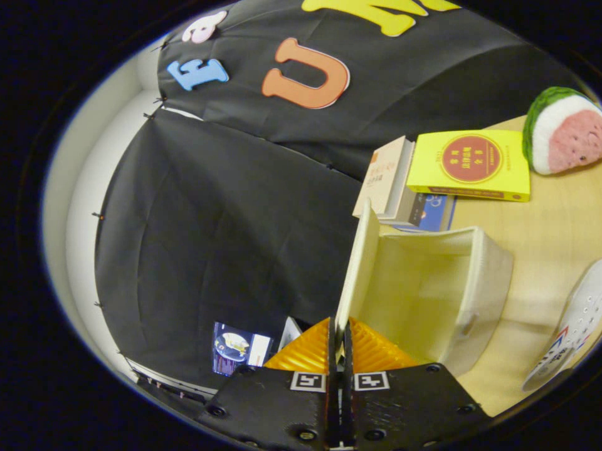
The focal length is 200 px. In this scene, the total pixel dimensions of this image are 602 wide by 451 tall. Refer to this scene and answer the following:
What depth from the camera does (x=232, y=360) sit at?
0.767m

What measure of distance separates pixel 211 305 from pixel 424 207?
1.114 m

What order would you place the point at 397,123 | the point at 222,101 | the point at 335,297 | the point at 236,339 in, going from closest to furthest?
1. the point at 397,123
2. the point at 222,101
3. the point at 236,339
4. the point at 335,297

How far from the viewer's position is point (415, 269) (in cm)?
36.2

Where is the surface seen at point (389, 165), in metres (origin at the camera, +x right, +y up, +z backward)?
(0.229, 0.191, -0.485)

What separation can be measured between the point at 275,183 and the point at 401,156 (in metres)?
0.612

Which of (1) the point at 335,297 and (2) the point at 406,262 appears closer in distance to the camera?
(2) the point at 406,262

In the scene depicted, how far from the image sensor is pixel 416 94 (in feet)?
1.208

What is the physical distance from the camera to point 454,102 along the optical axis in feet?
1.031

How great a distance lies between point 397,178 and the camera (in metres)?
0.447

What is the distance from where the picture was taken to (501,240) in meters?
0.225

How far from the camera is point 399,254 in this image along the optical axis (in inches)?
13.54

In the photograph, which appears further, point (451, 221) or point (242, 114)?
point (242, 114)

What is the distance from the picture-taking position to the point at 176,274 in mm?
924

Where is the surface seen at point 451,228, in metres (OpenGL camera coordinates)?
(0.322, -0.007, -0.349)

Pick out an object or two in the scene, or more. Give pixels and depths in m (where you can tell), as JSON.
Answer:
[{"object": "white shoe", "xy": [583, 312]}, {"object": "cloth storage box", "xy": [470, 282], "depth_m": 0.150}, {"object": "wooden table", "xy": [564, 213]}, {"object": "books", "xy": [439, 175], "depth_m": 0.329}]

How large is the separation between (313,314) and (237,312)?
1.393ft

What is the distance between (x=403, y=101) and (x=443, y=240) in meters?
0.481
